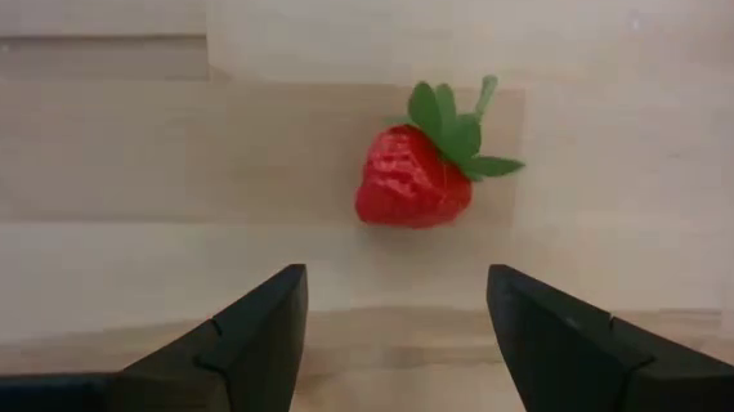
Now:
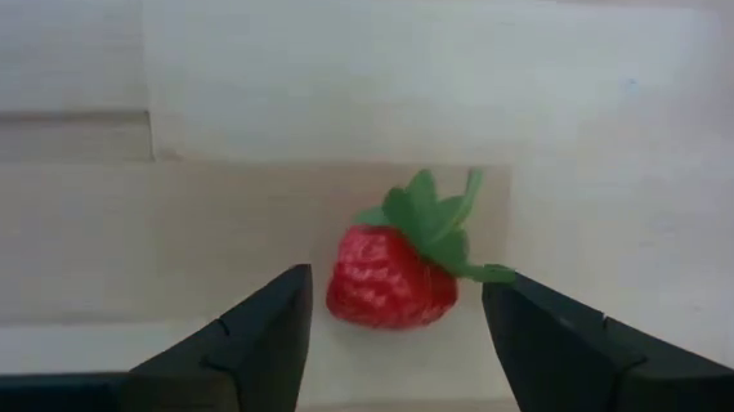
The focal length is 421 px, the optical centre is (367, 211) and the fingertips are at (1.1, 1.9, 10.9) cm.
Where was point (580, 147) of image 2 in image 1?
[589, 76]
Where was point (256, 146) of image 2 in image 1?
[298, 68]
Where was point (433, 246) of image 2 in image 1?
[447, 138]
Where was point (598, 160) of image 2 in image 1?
[606, 89]
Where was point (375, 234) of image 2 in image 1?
[398, 132]
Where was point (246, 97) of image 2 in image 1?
[290, 25]
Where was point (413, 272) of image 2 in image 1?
[433, 165]
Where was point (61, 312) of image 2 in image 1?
[133, 212]
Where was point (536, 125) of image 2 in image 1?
[549, 54]
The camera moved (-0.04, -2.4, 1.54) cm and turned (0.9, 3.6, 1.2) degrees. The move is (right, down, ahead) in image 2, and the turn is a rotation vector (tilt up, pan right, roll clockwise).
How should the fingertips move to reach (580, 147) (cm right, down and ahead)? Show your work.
Same point in image 1: (589, 76)
Lens distortion: small
Without the rotation = (589, 76) rotated by (-0.9, -3.6, -1.2) degrees = (553, 83)
Shift in y = 83 - 147 = -64 px
Pixels from centre = 83 - 211 = -128 px
Depth = (focal length × move down - pixels from centre × move ahead) / shift = (421 × (-2.4) - (-128) × 1.54) / (-64) = (-1010.4 - (-197.12)) / (-64) = -813.28 / (-64) = 12.7 cm
Right of the camera = (x - centre x) × depth / focal length = (580 - 367) × 12.7 / 421 = 6.4 cm
Down from the camera = (y - centre y) × depth / focal length = (147 - 211) × 12.7 / 421 = -1.9 cm
Offset = (right, down, depth) - fingertips = (6.4, -1.9, 12.7) - (1.1, 1.9, 10.9) = (5.3, -3.8, 1.8) cm
Between the fingers? no
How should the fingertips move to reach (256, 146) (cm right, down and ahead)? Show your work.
Same point in image 1: (298, 68)
Lens distortion: small
Without the rotation = (298, 68) rotated by (-0.9, -3.6, -1.2) degrees = (268, 75)
Shift in y = 75 - 146 = -71 px
Pixels from centre = 75 - 211 = -136 px
Depth = (focal length × move down - pixels from centre × move ahead) / shift = (421 × (-2.4) - (-136) × 1.54) / (-71) = (-1010.4 - (-209.44)) / (-71) = -800.96 / (-71) = 11.3 cm
Right of the camera = (x - centre x) × depth / focal length = (256 - 367) × 11.3 / 421 = -3.0 cm
Down from the camera = (y - centre y) × depth / focal length = (146 - 211) × 11.3 / 421 = -1.7 cm
Offset = (right, down, depth) - fingertips = (-3.0, -1.7, 11.3) - (1.1, 1.9, 10.9) = (-4.1, -3.6, 0.4) cm
Between the fingers? no
